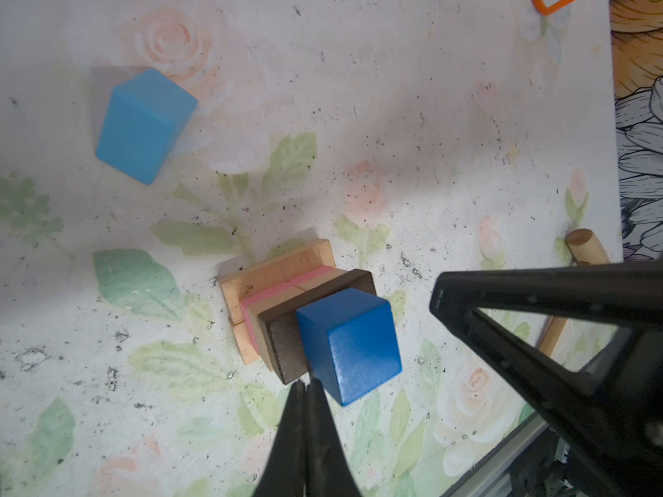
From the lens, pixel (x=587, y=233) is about 358 mm away.
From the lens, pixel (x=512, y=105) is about 307 mm away.
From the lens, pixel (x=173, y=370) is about 159 mm away.
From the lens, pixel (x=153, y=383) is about 154 mm away.
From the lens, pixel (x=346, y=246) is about 214 mm away.
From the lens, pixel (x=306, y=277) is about 170 mm away.
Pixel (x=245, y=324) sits 164 mm from the camera.
